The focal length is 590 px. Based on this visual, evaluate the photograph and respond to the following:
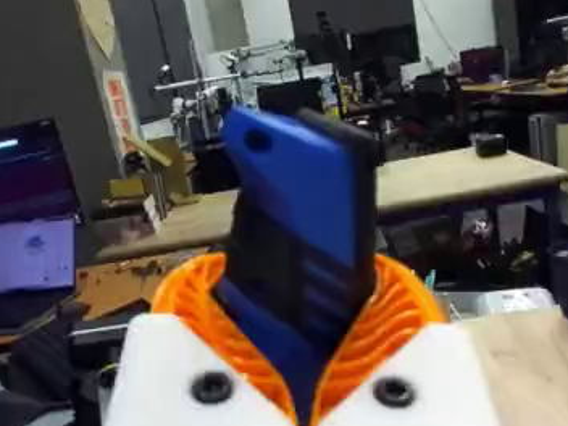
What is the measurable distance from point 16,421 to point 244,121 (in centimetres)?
42.9

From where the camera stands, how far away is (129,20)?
17.666 ft

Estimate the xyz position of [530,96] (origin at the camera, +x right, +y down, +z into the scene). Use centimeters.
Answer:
(200.2, -95.2, 481.0)

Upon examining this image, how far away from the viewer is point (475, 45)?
635.6cm

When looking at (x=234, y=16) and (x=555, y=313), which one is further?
(x=234, y=16)

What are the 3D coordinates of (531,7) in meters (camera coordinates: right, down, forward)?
(2.469, -2.053, 5.910)

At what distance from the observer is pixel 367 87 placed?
20.558 ft

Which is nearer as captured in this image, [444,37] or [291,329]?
[291,329]

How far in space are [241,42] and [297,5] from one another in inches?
30.69

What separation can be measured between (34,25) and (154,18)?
7.298ft

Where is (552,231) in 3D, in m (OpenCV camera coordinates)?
(1.061, 0.074, 2.320)

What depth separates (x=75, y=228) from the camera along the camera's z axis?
2100 millimetres

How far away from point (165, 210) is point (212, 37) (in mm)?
3738

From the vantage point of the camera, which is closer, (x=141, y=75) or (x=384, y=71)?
(x=141, y=75)

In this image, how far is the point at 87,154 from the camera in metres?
3.922

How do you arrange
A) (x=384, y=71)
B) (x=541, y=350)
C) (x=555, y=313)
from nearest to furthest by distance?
(x=541, y=350) → (x=555, y=313) → (x=384, y=71)

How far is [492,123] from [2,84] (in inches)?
160.43

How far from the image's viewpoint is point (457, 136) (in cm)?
565.8

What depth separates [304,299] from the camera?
169mm

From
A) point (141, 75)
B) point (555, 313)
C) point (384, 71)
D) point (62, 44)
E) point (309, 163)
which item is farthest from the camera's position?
point (384, 71)

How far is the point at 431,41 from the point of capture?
20.797 ft

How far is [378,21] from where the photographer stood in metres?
6.226

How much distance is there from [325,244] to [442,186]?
2.387 m
